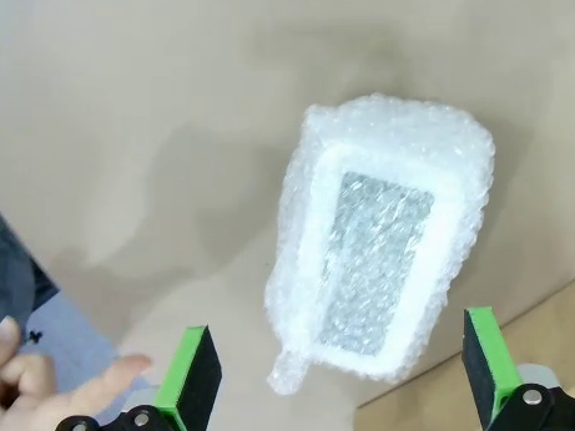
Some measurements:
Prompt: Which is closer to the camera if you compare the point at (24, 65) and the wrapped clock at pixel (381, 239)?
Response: the wrapped clock at pixel (381, 239)

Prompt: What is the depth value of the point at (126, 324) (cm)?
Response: 33.6cm

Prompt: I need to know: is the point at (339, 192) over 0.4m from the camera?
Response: no

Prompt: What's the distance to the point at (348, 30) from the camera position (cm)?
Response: 23.0cm

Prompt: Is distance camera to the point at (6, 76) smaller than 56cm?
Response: yes

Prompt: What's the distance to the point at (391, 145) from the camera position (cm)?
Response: 18.3cm

